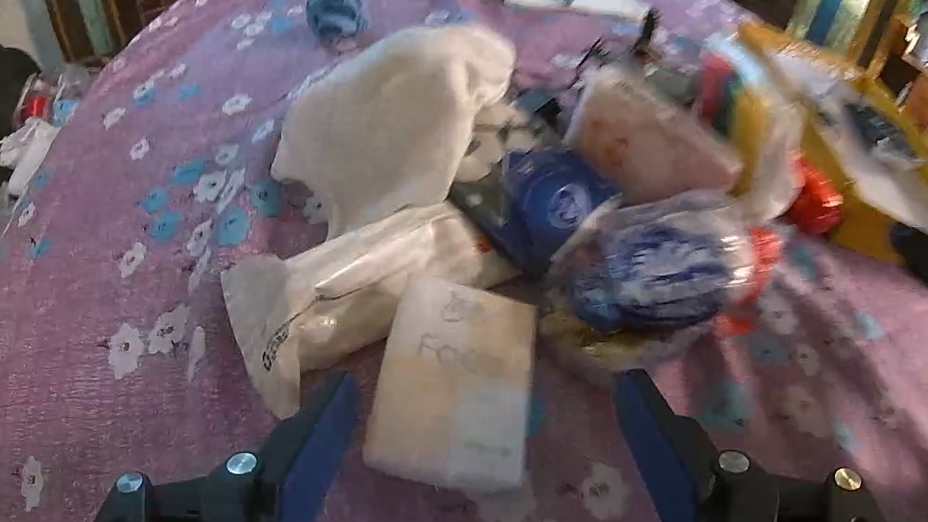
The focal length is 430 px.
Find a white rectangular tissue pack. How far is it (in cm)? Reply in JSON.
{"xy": [448, 421], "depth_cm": 12.1}
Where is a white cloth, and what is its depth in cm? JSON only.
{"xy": [378, 135], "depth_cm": 16.4}
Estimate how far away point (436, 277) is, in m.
0.16
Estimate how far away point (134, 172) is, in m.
0.20
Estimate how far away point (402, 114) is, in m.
0.16
